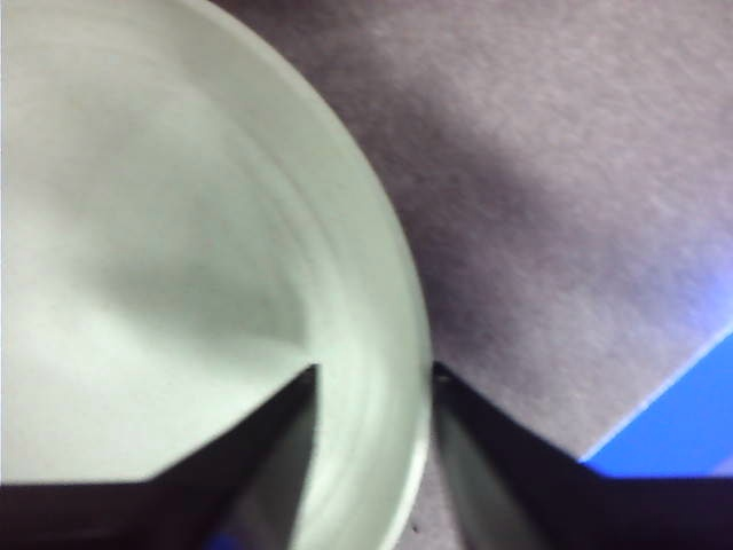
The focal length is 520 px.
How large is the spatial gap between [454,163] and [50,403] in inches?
5.61

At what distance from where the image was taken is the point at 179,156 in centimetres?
14.3

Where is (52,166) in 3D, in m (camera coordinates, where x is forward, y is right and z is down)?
(0.147, -0.091, -0.031)

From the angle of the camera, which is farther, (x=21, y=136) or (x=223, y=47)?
(x=21, y=136)

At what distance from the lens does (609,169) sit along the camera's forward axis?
0.140 m

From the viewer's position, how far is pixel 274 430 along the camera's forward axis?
96mm

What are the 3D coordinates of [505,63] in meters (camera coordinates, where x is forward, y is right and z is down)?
(0.138, 0.034, -0.056)

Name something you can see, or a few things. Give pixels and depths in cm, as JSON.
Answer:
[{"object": "plate", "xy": [173, 229], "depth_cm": 14.8}]

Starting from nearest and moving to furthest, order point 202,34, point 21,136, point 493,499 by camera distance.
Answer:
point 493,499 → point 202,34 → point 21,136

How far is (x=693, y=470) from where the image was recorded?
0.593 feet

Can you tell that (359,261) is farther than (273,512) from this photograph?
Yes

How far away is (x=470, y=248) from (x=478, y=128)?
3.3cm

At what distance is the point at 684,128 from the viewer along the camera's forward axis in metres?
0.137

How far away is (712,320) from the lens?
14.4 centimetres

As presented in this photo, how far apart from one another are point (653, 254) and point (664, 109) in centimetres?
3.8

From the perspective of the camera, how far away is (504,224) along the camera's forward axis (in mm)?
146

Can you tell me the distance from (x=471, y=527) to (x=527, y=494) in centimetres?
3.2

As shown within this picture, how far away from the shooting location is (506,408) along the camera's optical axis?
155mm
